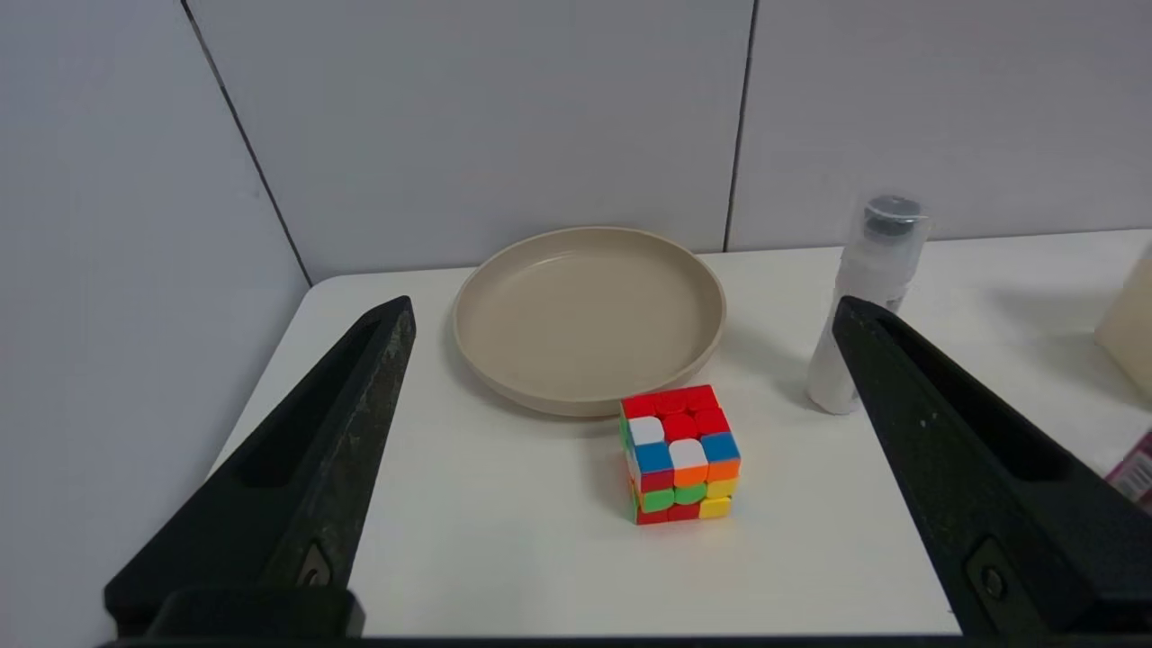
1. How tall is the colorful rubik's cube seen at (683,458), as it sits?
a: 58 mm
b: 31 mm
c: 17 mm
a
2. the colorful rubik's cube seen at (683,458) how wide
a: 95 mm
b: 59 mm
b
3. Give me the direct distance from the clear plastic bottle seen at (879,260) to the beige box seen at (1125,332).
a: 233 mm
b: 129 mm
a
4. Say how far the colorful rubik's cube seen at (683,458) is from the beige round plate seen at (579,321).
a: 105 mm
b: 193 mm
b
